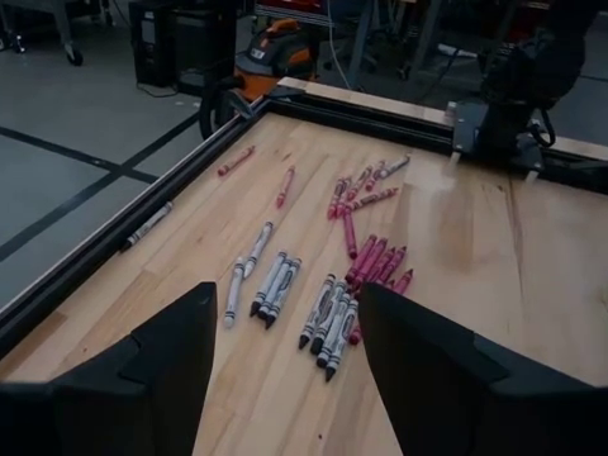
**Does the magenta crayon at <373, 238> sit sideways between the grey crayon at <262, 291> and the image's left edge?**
no

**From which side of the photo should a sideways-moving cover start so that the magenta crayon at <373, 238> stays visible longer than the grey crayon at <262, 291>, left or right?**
left

